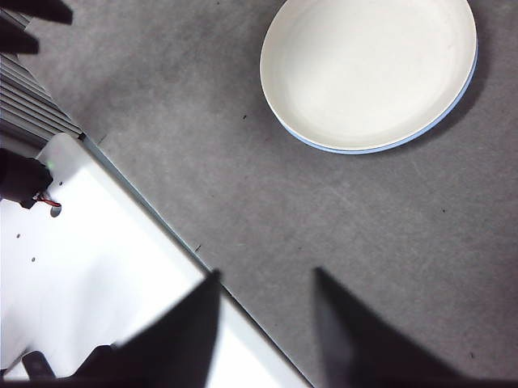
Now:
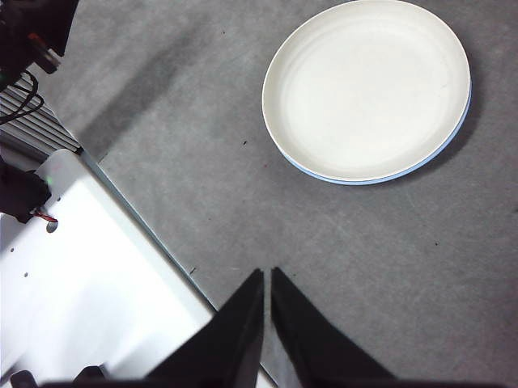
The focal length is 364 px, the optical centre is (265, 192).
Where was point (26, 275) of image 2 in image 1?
[33, 259]
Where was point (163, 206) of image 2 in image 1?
[165, 185]
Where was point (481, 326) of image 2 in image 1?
[491, 291]
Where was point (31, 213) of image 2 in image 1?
[35, 199]
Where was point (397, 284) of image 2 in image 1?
[404, 253]
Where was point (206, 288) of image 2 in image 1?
[212, 265]
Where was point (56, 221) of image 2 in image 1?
[59, 205]
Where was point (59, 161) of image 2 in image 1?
[59, 145]
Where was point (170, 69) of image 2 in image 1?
[165, 44]
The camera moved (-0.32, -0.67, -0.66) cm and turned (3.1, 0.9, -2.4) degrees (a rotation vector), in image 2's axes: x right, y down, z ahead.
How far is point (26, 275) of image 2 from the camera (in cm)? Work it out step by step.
In image 1: (33, 259)
Lens distortion: small
Without the rotation = (33, 259) rotated by (-3.1, -0.9, 2.4) degrees = (19, 270)
Disparity in x = 19 − 26 = -7 px, too small to triangulate
Estimated depth ≈ 47.2 cm
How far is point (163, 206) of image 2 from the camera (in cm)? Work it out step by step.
In image 1: (165, 185)
Lens distortion: small
Without the rotation = (165, 185) rotated by (-3.1, -0.9, 2.4) degrees = (159, 200)
Disparity in y = 200 − 206 = -6 px, too small to triangulate
Estimated depth ≈ 43.9 cm
